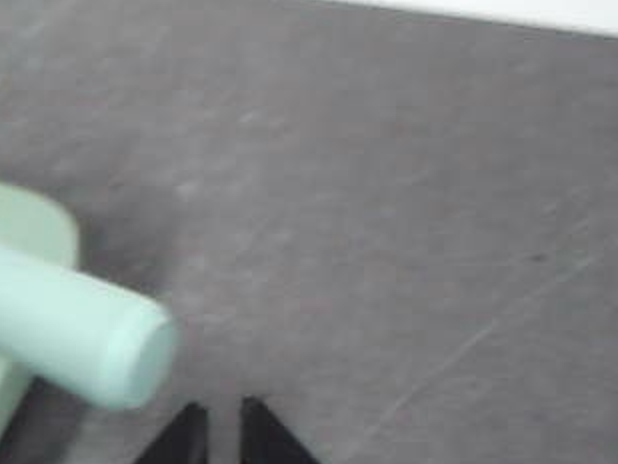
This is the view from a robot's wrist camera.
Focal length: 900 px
[request] What distance is pixel (91, 397) from the camera at, in metres?
[reply] 0.232
[request] Which is farther out, pixel (537, 245) or pixel (595, 423)?
[reply] pixel (537, 245)
[request] I'm trying to tell which is farther from the camera, pixel (183, 261) or pixel (125, 393).
[reply] pixel (183, 261)
[request] How far from pixel (125, 393) is pixel (529, 443), in metres?
[reply] 0.203
[request] If you measured from the camera, would pixel (529, 443) or pixel (307, 135) be closer?
[reply] pixel (529, 443)
[request] how far away is pixel (537, 245) from pixel (91, 397)
(in metres)
[reply] 0.309
